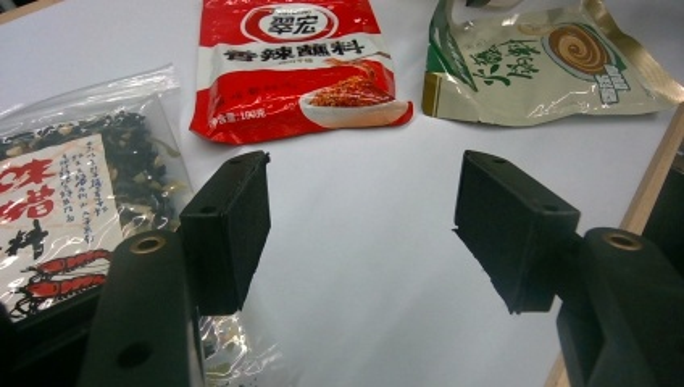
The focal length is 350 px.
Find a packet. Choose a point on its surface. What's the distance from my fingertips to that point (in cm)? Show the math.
Where the fingertips would meet: at (357, 178), depth: about 10.8 cm
Packet: at (296, 76), depth: about 24.6 cm
Ahead = object depth - fingertip depth = 24.6 - 10.8 = 13.8 cm
Right of the fingertips: about -3.7 cm
Down from the fingertips: about -7.8 cm
Total distance = sqrt(ahead^2 + right^2 + down^2) = sqrt(13.8^2 + (-3.7)^2 + (-7.8)^2) = 16.3 cm
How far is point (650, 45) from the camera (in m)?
0.299
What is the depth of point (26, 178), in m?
0.192
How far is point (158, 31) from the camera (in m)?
0.316
